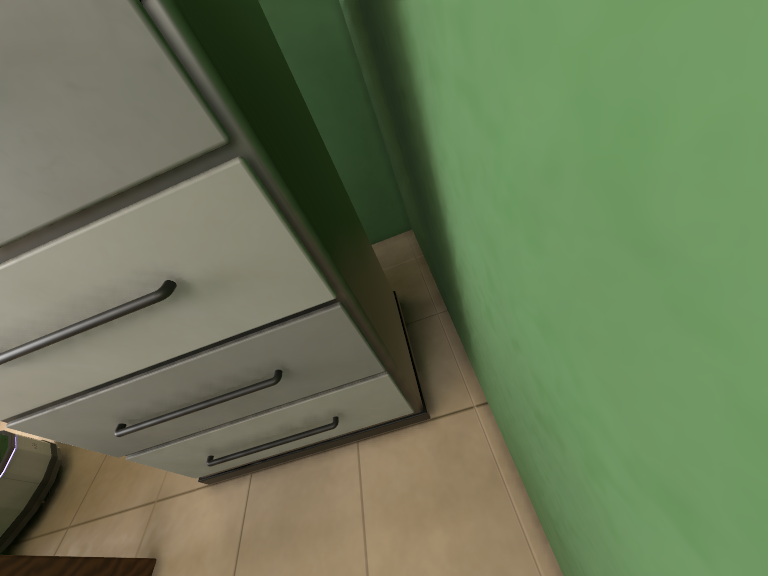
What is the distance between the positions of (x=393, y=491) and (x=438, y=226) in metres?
0.846

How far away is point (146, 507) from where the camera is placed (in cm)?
115.1

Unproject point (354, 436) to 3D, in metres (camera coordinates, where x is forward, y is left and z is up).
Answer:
(1.018, 0.107, -0.540)

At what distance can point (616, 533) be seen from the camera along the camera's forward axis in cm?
24.9

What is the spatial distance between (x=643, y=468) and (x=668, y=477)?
2.3 cm

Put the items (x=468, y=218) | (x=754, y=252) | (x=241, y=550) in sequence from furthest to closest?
1. (x=241, y=550)
2. (x=468, y=218)
3. (x=754, y=252)

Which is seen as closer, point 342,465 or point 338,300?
point 338,300

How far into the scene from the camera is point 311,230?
0.462 m

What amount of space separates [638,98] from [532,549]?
3.316 ft

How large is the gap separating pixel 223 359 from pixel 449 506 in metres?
0.768

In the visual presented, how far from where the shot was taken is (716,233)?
0.085 m

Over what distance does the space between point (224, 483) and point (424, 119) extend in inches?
55.86

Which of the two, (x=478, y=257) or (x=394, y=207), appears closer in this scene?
(x=478, y=257)

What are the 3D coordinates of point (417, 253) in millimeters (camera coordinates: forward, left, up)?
(1683, -201, 207)

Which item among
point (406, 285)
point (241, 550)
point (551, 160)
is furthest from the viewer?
point (406, 285)

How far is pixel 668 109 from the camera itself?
3.38 inches

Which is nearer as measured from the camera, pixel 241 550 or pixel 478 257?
pixel 478 257

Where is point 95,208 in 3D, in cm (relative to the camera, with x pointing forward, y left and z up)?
(38.5, 39.6, 10.9)

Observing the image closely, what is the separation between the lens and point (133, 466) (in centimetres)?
131.2

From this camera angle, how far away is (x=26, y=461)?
1.312 meters

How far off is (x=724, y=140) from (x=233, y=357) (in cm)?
71.0

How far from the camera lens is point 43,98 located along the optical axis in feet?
0.956

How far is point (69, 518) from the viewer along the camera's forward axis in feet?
4.055
